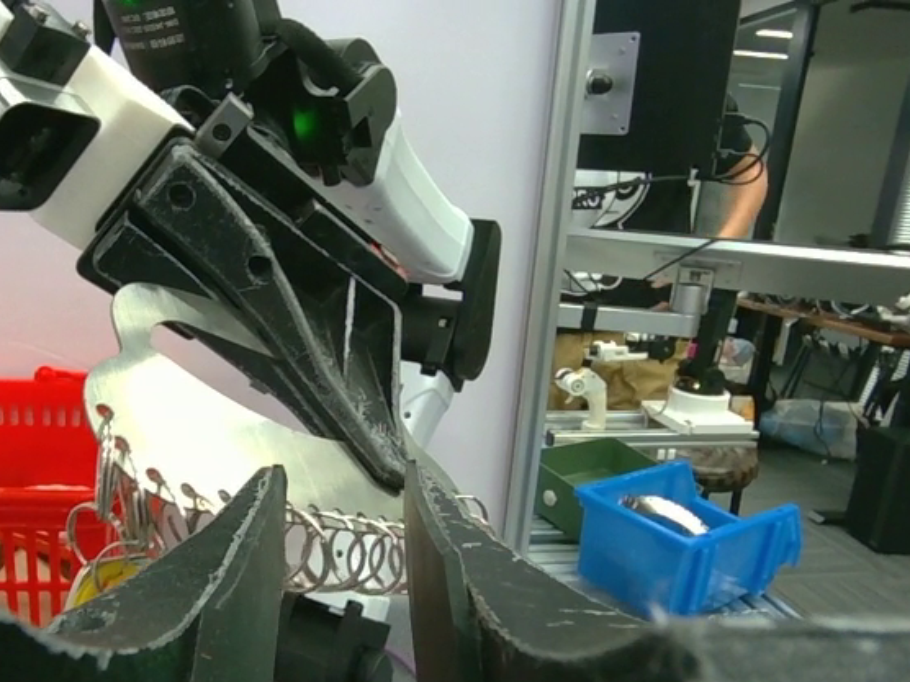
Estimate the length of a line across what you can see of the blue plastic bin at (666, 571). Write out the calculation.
Physical span ≈ 25.8 cm
Edge pixels: (582, 542), (801, 533)
Span in the image = √((801 − 582)² + (542 − 533)²) = 219 px
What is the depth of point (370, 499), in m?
0.214
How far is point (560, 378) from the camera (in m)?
1.352
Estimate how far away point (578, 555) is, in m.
0.917
